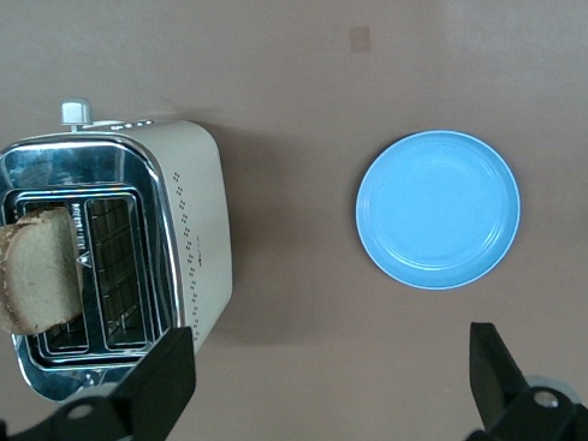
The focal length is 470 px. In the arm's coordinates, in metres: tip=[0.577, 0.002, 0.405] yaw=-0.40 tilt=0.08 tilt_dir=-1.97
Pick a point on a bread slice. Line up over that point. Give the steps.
Bread slice: at (30, 266)
Where the gripper would land: (356, 152)
Offset right in the picture ≈ -0.261 m
Offset up in the picture ≈ -0.056 m
Picture right, in the arm's axes = (cos(yaw), sin(yaw)) = (cos(-0.40), sin(-0.40)) = (0.921, -0.389)
Picture up, in the arm's axes = (-sin(yaw), cos(yaw)) = (0.389, 0.921)
Move = offset right · picture right + offset up · picture up = -0.261 · (0.921, -0.389) + (-0.056) · (0.389, 0.921) = (-0.262, 0.050) m
New position = tip + move = (0.577, 0.002) + (-0.262, 0.050) = (0.315, 0.052) m
Distance to move = √((-0.262)² + 0.050²) = 0.267 m
Already lined up (within 0.02 m)? 0.267 ≥ 0.02, so no
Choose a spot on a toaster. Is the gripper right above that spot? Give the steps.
Toaster: at (140, 185)
Where the gripper would land: (356, 152)
Offset right in the picture ≈ -0.179 m
Offset up in the picture ≈ 0.004 m
Picture right, in the arm's axes = (cos(yaw), sin(yaw)) = (cos(-0.40), sin(-0.40)) = (0.921, -0.389)
Picture up, in the arm's axes = (-sin(yaw), cos(yaw)) = (0.389, 0.921)
Move = offset right · picture right + offset up · picture up = -0.179 · (0.921, -0.389) + 0.004 · (0.389, 0.921) = (-0.163, 0.073) m
New position = tip + move = (0.577, 0.002) + (-0.163, 0.073) = (0.414, 0.075) m
Distance to move = √((-0.163)² + 0.073²) = 0.179 m
Lined up (within 0.02 m)? 0.179 ≥ 0.02, so no
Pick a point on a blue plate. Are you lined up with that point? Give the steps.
Blue plate: at (439, 203)
Where the gripper would land: (356, 152)
Offset right in the picture ≈ 0.102 m
Offset up in the picture ≈ -0.066 m
Picture right, in the arm's axes = (cos(yaw), sin(yaw)) = (cos(-0.40), sin(-0.40)) = (0.921, -0.389)
Picture up, in the arm's axes = (-sin(yaw), cos(yaw)) = (0.389, 0.921)
Move = offset right · picture right + offset up · picture up = 0.102 · (0.921, -0.389) + (-0.066) · (0.389, 0.921) = (0.068, -0.100) m
New position = tip + move = (0.577, 0.002) + (0.068, -0.100) = (0.645, -0.098) m
Distance to move = √(0.068² + (-0.100)²) = 0.121 m
Lined up (within 0.02 m)? 0.121 ≥ 0.02, so no
